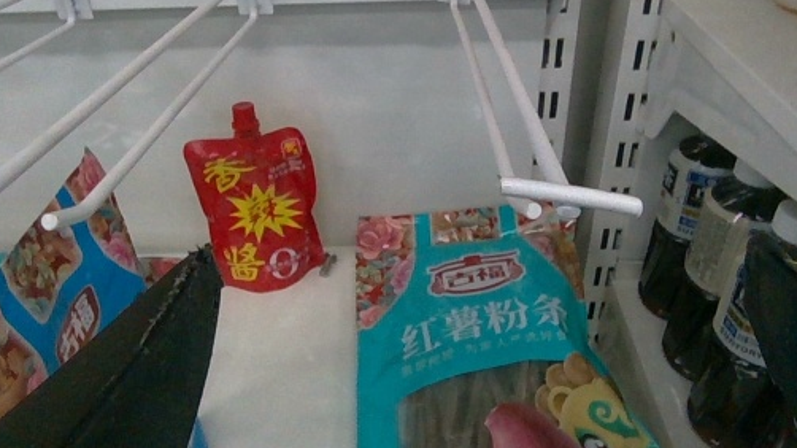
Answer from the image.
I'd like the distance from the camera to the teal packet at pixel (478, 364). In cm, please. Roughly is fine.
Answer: 43 cm
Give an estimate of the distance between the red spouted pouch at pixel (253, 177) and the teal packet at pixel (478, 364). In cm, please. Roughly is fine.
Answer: 23 cm
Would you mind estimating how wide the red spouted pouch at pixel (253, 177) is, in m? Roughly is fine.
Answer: 0.09 m
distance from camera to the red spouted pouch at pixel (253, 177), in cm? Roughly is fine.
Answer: 52 cm
